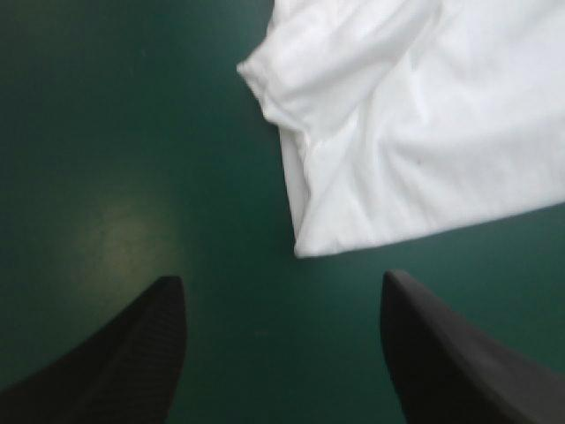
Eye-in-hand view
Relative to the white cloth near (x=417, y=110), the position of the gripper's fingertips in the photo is lower.
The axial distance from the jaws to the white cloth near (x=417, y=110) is 14.2 centimetres.
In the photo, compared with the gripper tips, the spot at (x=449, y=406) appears lower.
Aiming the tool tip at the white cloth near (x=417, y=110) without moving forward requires 7.6 centimetres right and 2.7 centimetres up.
